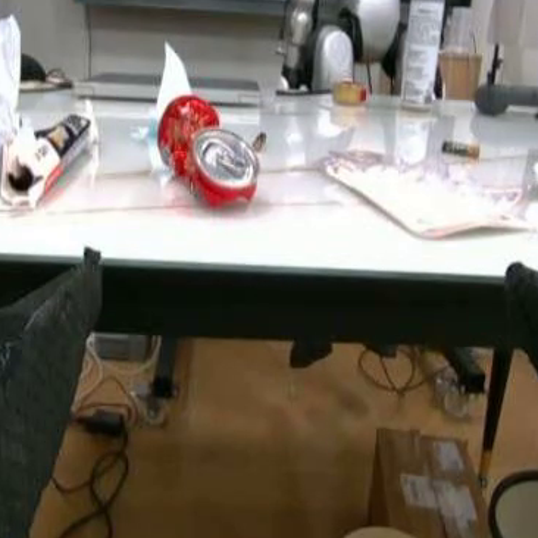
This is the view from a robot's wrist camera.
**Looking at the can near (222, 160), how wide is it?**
The true width of the can near (222, 160) is 0.052 metres.

